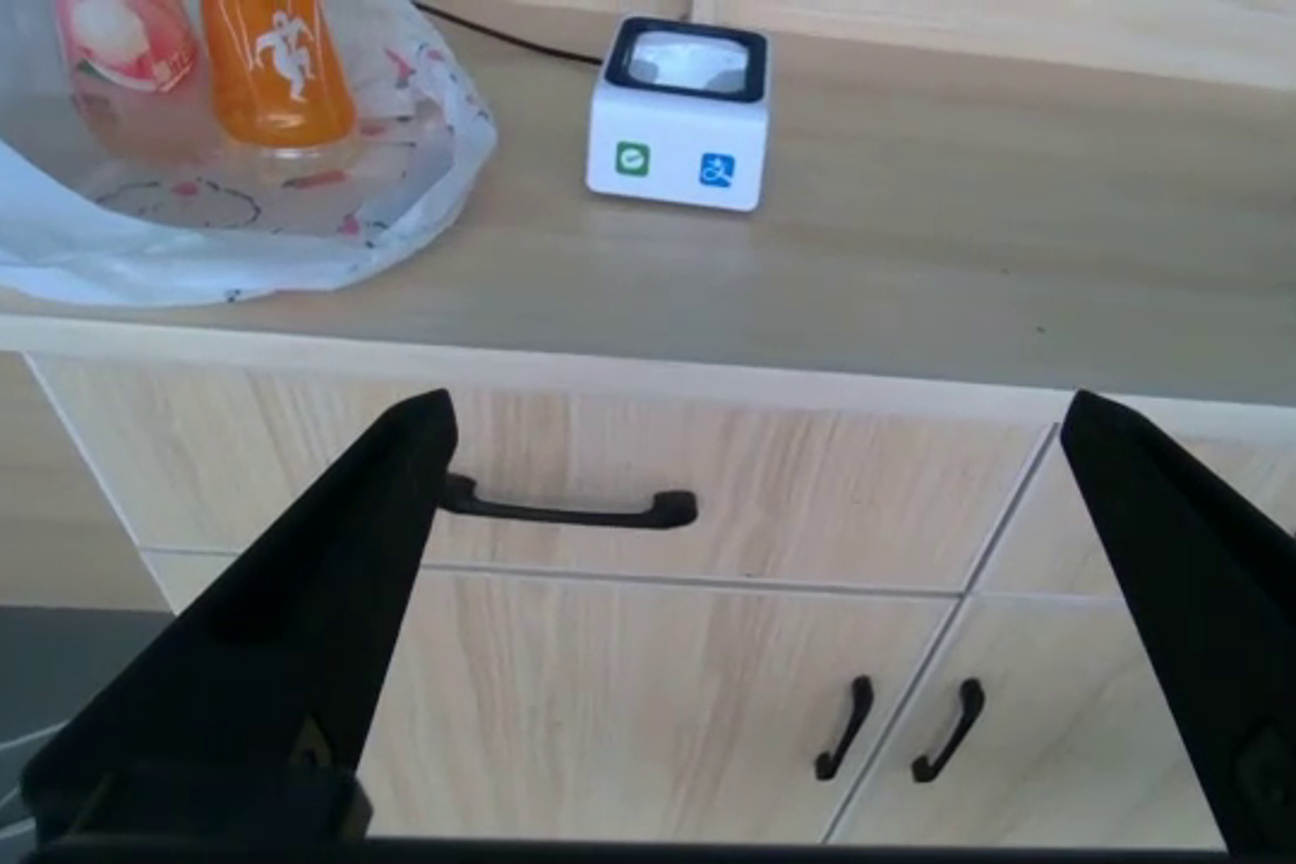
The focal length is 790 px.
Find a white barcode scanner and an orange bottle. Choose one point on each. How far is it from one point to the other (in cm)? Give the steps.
White barcode scanner: at (685, 85), depth ≈ 42.2 cm
Orange bottle: at (284, 104), depth ≈ 38.8 cm
Gap in the image plane ≈ 20.0 cm
Depth gap = 42.2 - 38.8 = 3.4 cm
Total distance = sqrt(gap in the image plane^2 + depth gap^2) = sqrt(20.0^2 + 3.4^2) = 20.3 cm
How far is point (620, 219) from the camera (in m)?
0.417
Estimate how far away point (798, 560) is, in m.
0.427
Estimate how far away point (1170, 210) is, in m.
0.507
